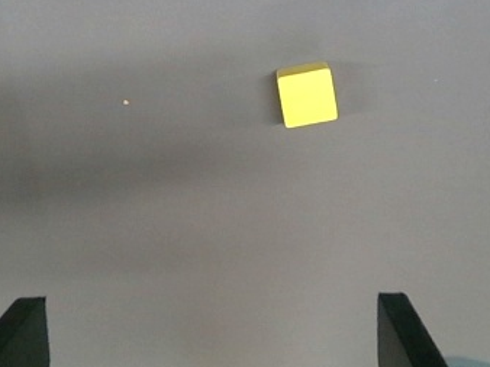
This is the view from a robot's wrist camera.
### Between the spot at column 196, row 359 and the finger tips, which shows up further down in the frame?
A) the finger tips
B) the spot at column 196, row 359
B)

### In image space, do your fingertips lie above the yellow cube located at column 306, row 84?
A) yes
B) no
B)

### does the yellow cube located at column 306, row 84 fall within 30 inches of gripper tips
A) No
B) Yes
B)

